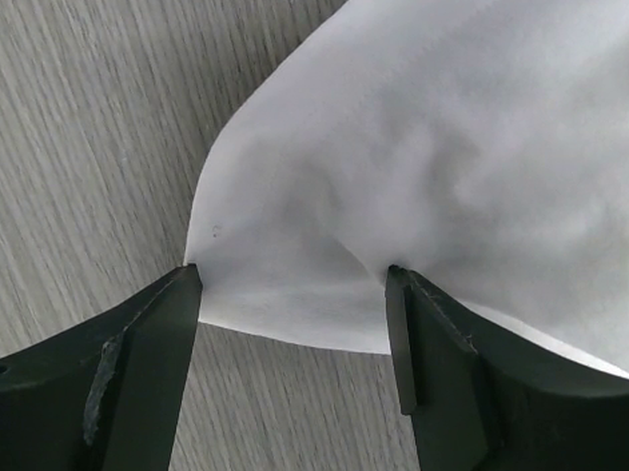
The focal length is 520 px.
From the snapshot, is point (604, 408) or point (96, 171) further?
point (96, 171)

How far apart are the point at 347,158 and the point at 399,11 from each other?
0.037m

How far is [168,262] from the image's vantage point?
0.150 meters

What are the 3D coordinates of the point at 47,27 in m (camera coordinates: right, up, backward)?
(-0.066, 0.051, -0.124)

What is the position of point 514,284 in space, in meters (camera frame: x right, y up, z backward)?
(0.056, -0.014, -0.147)

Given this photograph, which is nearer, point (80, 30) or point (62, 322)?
point (80, 30)

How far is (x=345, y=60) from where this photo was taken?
0.127m

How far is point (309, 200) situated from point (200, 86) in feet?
0.133

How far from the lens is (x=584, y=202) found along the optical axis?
0.138m

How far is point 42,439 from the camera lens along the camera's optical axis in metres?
0.062

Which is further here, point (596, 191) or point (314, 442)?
point (314, 442)

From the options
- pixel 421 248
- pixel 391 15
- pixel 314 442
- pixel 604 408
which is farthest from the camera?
pixel 314 442

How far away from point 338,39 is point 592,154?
71 mm

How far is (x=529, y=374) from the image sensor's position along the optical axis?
7.4 cm

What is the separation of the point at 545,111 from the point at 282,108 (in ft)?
0.216

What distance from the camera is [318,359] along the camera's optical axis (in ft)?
0.542

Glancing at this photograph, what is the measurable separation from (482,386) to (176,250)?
9.7 centimetres

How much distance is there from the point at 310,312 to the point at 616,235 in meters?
0.085

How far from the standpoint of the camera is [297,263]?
145mm

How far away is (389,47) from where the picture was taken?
0.126 meters

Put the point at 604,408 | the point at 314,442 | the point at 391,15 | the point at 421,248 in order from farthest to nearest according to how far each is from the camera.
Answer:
the point at 314,442, the point at 421,248, the point at 391,15, the point at 604,408

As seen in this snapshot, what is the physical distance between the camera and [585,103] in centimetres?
13.0

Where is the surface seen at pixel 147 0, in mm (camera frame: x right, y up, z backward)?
(-40, 57, -123)
